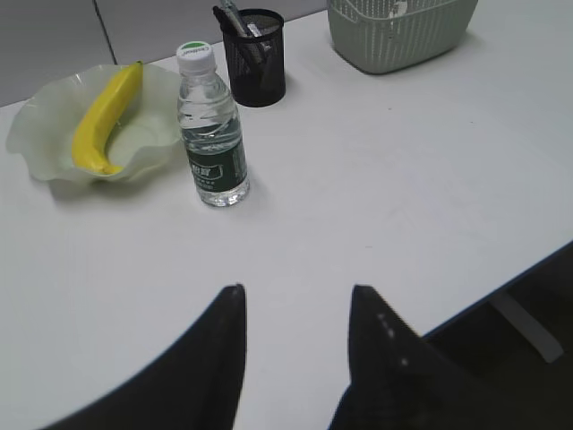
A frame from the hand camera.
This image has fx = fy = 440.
To carry something from the bottle at (209,123) over to the banana, which direction in the camera image does the arm travel, left or right? left
If the image were spun half a turn in its own plane, would the banana lie to the left or right of the bottle at (209,123)? right
